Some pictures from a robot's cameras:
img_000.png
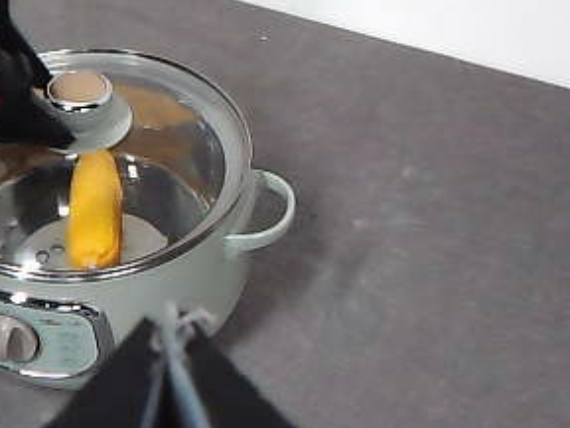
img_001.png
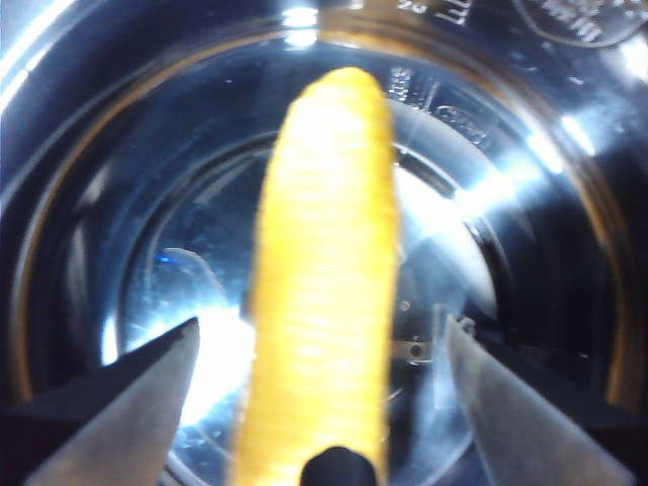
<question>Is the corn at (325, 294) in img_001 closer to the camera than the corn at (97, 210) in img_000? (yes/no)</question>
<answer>Yes.</answer>
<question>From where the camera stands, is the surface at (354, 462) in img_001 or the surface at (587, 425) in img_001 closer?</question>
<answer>The surface at (587, 425) in img_001.</answer>
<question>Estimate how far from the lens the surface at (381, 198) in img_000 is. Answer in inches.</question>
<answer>31.4 inches.</answer>
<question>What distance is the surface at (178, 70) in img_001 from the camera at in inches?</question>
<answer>5.1 inches.</answer>
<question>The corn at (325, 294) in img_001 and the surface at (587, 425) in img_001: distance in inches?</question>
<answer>2.1 inches.</answer>
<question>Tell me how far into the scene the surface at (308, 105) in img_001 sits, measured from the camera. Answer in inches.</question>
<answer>4.3 inches.</answer>
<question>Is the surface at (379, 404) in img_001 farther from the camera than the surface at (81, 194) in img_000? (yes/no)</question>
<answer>No.</answer>
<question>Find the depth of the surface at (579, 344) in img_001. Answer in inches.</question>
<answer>5.1 inches.</answer>
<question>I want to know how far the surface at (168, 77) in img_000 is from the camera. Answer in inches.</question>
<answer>26.1 inches.</answer>
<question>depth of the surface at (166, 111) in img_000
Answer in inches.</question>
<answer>26.4 inches.</answer>
